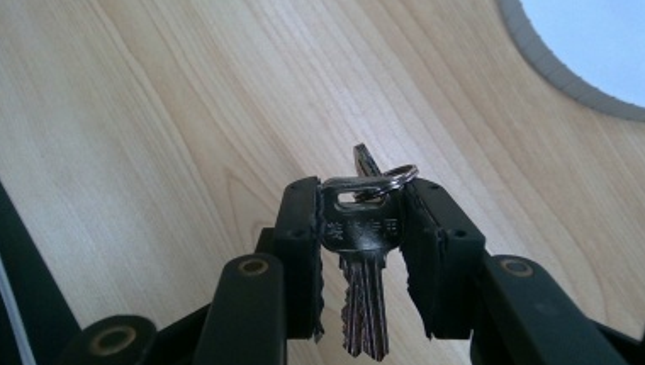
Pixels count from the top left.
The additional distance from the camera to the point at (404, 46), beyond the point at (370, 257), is 107 millimetres.
